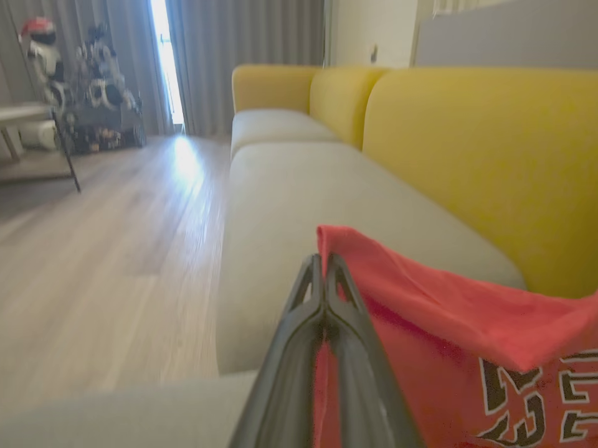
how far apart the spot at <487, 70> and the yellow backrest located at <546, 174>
393 mm.
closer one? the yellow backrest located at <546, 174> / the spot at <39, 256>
The yellow backrest located at <546, 174>.
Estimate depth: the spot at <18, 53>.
2775 mm.
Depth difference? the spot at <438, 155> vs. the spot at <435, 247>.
287 mm.
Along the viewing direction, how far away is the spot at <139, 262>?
1198 mm.
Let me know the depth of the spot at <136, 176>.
2121 mm.
